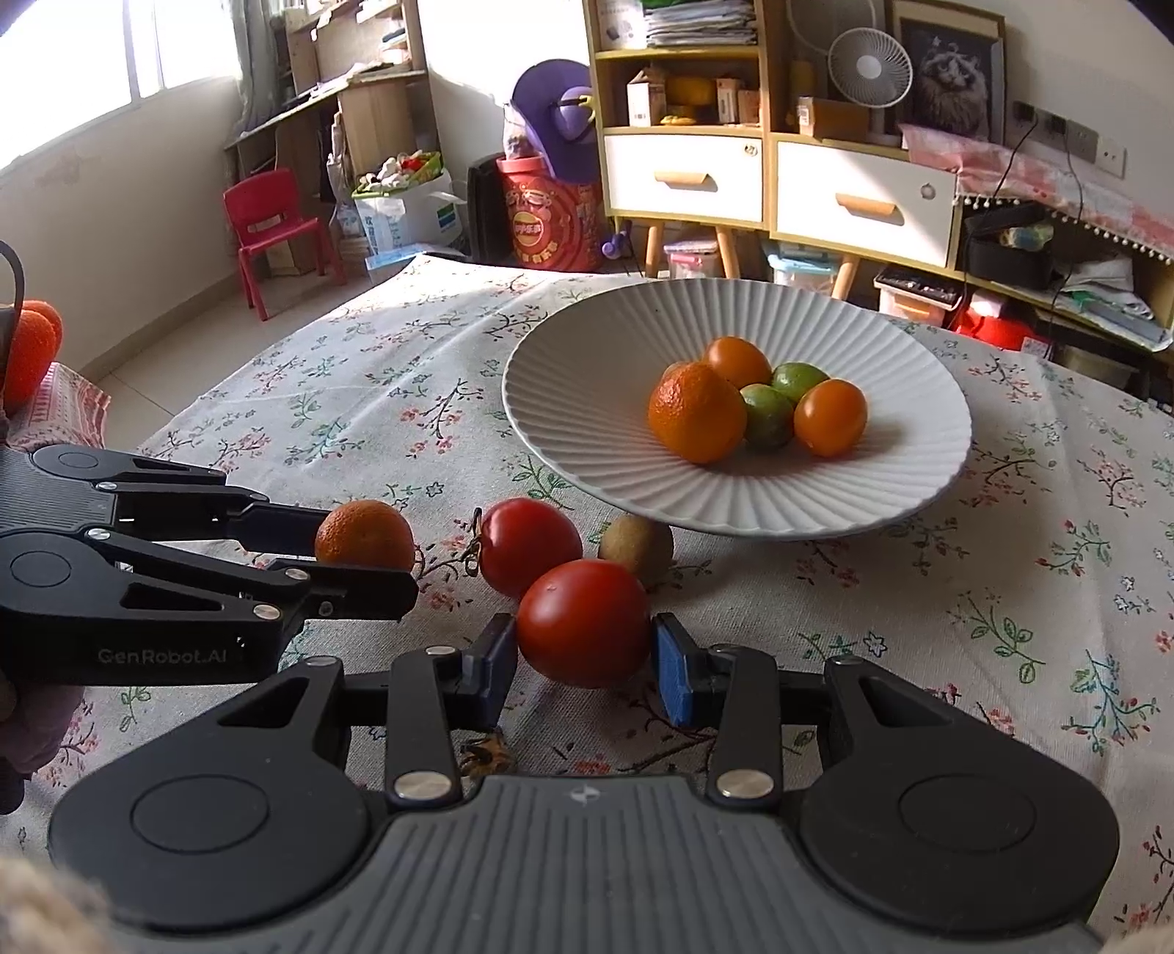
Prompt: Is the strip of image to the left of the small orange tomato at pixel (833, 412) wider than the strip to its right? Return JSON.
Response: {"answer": "yes"}

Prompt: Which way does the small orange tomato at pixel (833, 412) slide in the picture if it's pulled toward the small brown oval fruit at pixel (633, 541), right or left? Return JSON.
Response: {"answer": "left"}

